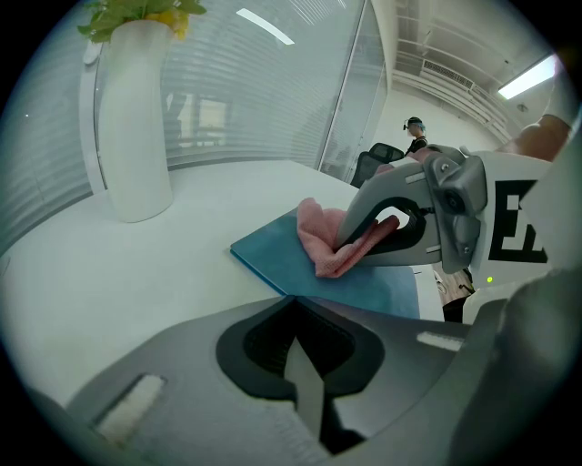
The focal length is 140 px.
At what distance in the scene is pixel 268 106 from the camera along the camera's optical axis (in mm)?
405

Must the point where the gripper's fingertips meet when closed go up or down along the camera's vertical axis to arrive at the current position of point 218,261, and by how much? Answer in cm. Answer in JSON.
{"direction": "up", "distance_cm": 2.0}

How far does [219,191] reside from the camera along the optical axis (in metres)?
0.24

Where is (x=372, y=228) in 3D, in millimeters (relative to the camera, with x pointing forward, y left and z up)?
(138, -87, 1)

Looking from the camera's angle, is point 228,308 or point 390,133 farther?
point 390,133

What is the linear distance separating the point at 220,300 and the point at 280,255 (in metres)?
0.07

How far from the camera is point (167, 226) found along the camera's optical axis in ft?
0.47

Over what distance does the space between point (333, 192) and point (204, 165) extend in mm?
393

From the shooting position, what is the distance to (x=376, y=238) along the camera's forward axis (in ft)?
0.43

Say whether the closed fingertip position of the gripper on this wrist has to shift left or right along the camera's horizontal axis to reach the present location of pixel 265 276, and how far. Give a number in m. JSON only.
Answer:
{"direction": "left", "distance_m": 0.034}

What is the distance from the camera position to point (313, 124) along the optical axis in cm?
66.6

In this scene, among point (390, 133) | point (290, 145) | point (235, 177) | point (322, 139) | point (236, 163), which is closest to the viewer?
point (235, 177)

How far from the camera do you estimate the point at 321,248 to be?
147 millimetres

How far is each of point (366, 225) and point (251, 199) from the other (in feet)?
0.64

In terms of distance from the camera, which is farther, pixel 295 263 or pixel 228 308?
pixel 295 263

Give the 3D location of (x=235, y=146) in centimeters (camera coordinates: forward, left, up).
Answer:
(40.8, 19.7, 28.3)

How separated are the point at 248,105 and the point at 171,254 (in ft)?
1.62

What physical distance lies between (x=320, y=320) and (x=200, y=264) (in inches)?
4.80

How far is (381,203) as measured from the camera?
11.1cm

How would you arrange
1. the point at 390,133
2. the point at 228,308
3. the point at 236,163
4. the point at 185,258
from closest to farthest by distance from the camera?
the point at 228,308 < the point at 185,258 < the point at 236,163 < the point at 390,133

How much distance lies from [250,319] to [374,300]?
0.13m

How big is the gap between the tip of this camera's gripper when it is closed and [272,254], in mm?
55

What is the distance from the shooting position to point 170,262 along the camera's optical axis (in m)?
0.11

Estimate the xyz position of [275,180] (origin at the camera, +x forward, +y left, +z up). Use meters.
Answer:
(0.354, 0.047, 0.132)

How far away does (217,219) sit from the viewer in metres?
0.18

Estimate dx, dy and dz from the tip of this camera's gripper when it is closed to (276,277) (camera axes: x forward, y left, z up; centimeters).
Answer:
(1.8, 2.3, 0.8)
